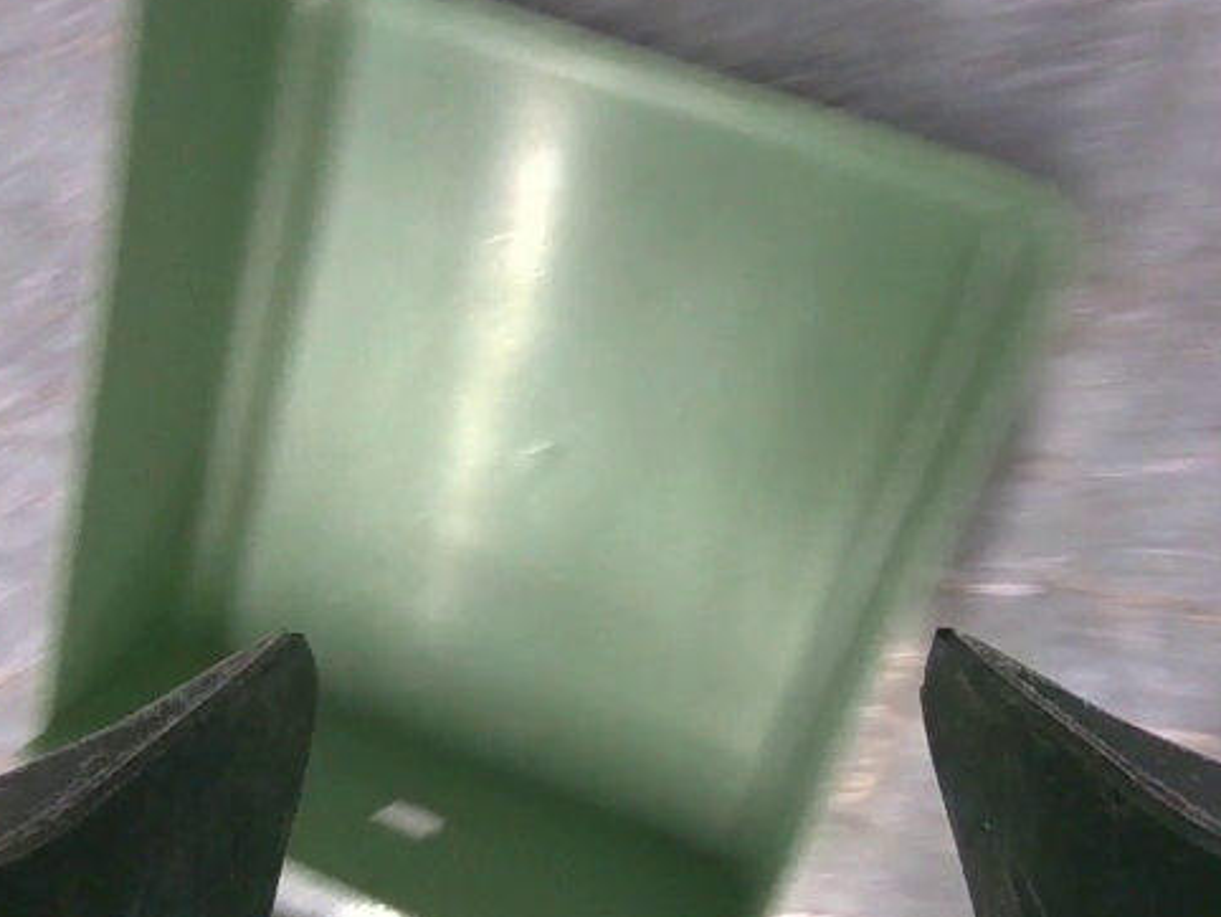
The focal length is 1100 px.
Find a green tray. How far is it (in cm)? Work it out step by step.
Position in the image: (571, 340)
Endpoints: (352, 887), (626, 50)
Span in pixels = √((626 − 352)² + (887 − 50)²) = 881 px
Physical span ≈ 20.8 cm
Distance = focal length × physical span ÷ span in pixels = 1100 × 20.8 ÷ 881 = 26.0 cm
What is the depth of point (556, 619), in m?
0.29
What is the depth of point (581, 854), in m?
0.29
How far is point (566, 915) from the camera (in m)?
0.27
